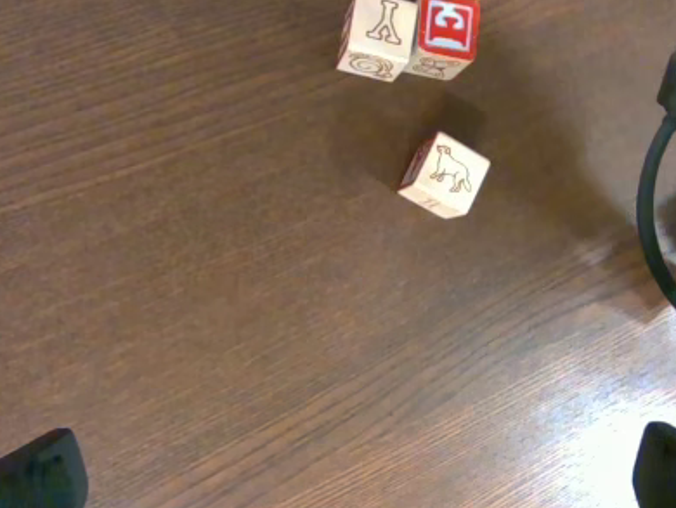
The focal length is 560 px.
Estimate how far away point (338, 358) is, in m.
0.29
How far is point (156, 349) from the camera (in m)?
0.27
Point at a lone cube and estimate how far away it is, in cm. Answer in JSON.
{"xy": [444, 174], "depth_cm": 26.8}
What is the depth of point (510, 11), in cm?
31.1
